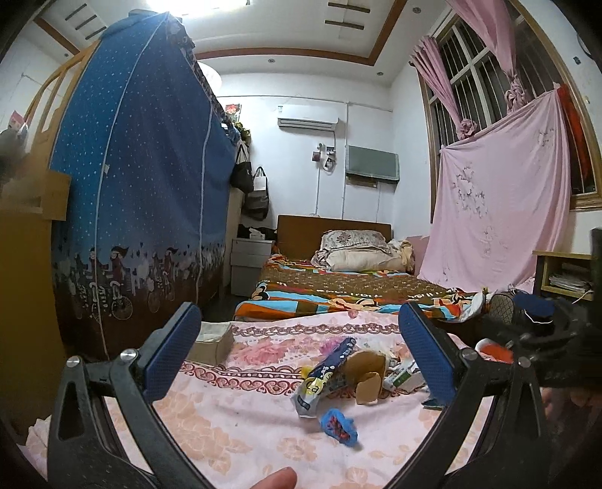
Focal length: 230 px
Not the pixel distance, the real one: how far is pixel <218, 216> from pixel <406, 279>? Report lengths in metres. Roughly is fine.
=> About 1.58 m.
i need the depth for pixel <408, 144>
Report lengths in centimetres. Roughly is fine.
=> Somewhere near 243 cm.
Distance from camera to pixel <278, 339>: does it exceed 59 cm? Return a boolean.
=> False
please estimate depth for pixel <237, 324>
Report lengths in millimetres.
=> About 468 mm from the camera.
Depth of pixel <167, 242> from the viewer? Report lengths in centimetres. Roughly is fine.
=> It's 93 cm away.
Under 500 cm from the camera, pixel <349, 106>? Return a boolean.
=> True
